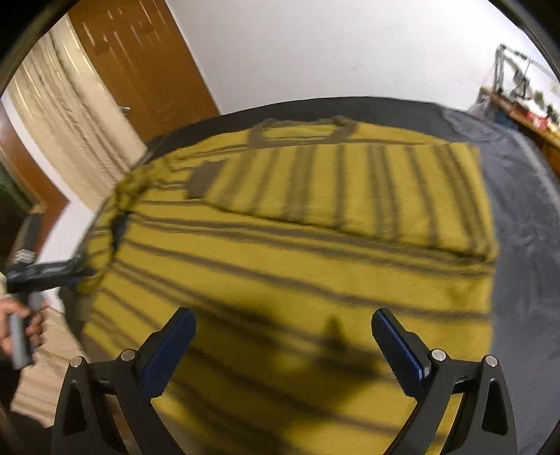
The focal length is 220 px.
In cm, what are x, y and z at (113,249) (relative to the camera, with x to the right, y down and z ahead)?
(-25.1, 1.0, 24.5)

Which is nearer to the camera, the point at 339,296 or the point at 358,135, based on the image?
the point at 339,296

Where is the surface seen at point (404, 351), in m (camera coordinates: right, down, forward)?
(0.048, 0.044, 0.068)

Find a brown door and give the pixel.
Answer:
(147,70)

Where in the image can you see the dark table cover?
(518, 217)

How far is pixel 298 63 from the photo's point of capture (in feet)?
3.65

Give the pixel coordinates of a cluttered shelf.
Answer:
[525,105]

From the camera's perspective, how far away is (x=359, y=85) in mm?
1123

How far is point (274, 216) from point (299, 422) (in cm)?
16.5

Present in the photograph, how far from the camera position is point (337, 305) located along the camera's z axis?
0.441 feet

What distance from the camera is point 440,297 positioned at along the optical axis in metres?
0.12

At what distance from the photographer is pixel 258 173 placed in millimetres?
244

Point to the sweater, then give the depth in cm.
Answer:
(298, 273), 15.6 cm

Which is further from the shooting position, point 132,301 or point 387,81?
point 387,81

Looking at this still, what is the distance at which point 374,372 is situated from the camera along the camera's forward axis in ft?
0.34

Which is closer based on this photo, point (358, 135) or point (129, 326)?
point (129, 326)

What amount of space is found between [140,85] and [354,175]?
1.48m

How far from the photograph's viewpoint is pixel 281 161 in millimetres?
246

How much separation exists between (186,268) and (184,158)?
0.826 ft

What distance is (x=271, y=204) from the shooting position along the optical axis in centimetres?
20.5

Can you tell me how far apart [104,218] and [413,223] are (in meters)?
0.48
